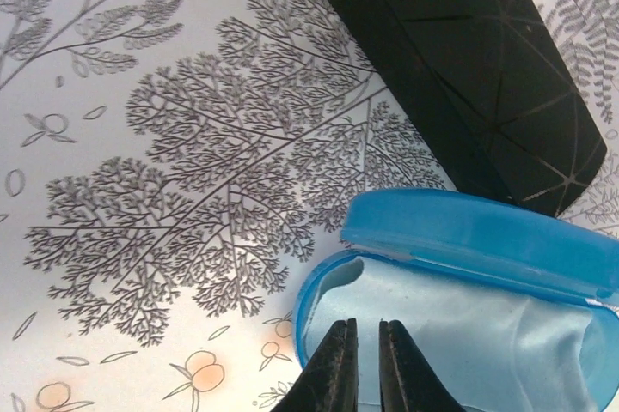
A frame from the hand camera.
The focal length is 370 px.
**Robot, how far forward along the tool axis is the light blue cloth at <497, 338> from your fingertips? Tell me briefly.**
Close to 5.5 centimeters.

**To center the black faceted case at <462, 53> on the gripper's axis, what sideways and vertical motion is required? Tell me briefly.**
Approximately 2.9 centimeters right and 6.5 centimeters up.

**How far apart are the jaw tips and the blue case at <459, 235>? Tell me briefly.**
Distance is 3.7 centimeters.

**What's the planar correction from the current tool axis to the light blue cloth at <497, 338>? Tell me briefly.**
It's 5.9 centimeters right and 5.4 centimeters down.

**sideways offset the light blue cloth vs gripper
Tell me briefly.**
Something like 5.9 centimeters right.

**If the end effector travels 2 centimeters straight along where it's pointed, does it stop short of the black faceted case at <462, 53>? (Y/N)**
Y

